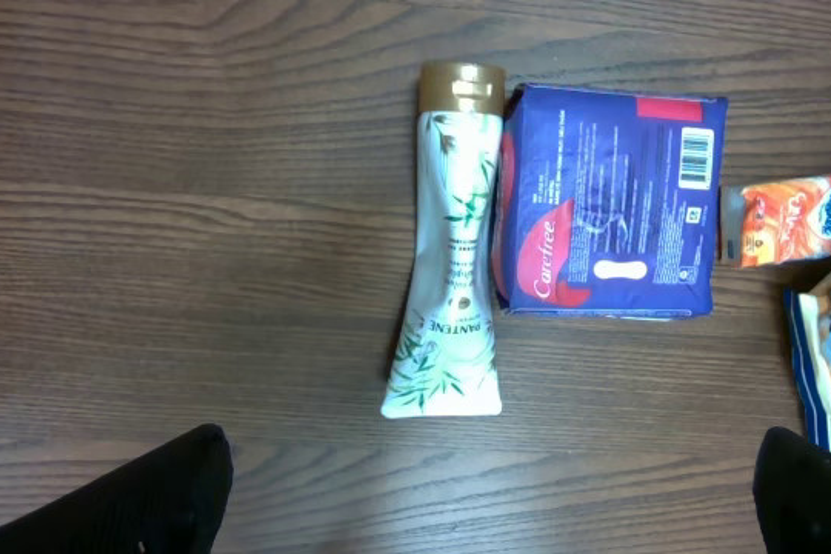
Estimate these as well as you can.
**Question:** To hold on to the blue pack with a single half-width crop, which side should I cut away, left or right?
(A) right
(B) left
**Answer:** (B) left

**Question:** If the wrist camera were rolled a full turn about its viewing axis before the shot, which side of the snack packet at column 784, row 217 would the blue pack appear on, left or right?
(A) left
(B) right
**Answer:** (A) left

